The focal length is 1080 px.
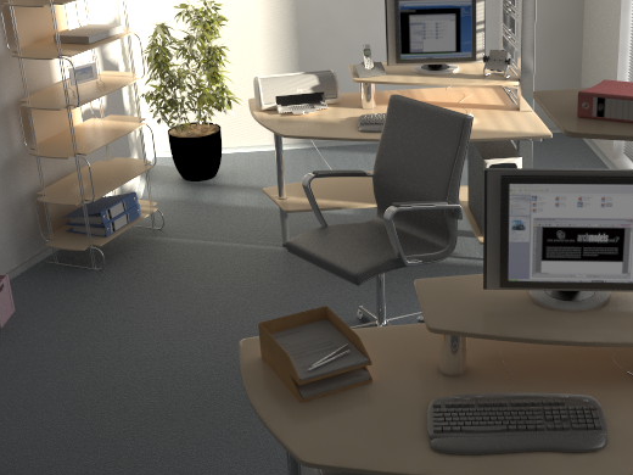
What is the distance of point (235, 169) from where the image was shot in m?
7.14

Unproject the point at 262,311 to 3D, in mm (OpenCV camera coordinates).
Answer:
(-256, 354, 5224)

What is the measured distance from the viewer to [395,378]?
10.3ft

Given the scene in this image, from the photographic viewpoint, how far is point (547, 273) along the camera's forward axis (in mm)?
3108

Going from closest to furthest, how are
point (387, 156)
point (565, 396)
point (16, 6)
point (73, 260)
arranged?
point (565, 396) < point (387, 156) < point (16, 6) < point (73, 260)

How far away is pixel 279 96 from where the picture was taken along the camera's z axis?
5.79 metres

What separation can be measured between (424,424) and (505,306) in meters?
0.49

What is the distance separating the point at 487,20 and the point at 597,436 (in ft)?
16.1

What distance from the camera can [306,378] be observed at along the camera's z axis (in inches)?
119

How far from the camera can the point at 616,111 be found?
9.26ft

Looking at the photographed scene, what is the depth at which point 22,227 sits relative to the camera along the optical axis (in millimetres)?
5824

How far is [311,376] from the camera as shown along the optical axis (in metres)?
3.03

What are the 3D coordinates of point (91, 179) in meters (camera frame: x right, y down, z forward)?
(-1.12, -0.29, 5.58)

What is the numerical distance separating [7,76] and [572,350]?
3512 millimetres

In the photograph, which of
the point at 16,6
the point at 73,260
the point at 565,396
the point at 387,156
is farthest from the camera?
the point at 73,260

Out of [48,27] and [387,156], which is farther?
[48,27]

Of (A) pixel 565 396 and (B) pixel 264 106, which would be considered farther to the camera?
(B) pixel 264 106

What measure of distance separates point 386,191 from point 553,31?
121 inches

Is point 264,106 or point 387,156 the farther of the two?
point 264,106

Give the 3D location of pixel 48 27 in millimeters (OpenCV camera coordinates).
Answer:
(-1365, -1074, 5730)

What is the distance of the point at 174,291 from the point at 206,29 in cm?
197

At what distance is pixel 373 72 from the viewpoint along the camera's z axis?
5685 millimetres

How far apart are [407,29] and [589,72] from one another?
2.10 meters
